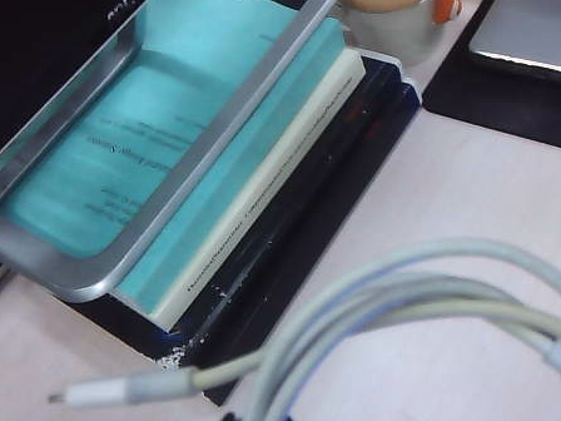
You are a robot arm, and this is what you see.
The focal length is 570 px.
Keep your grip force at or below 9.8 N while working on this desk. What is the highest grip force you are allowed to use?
The highest grip force allowed is 9.8 N.
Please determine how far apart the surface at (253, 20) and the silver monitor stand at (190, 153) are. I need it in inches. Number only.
5.4
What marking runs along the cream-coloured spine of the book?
A line of small dark print
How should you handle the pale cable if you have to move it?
Grip the looped part gently and avoid bending or pulling on the connector tip.
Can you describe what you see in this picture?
A coiled pale cable lies on a light desk in front of a teal-covered book, with a silver-grey frame crossing over the book and part of a cup behind it.
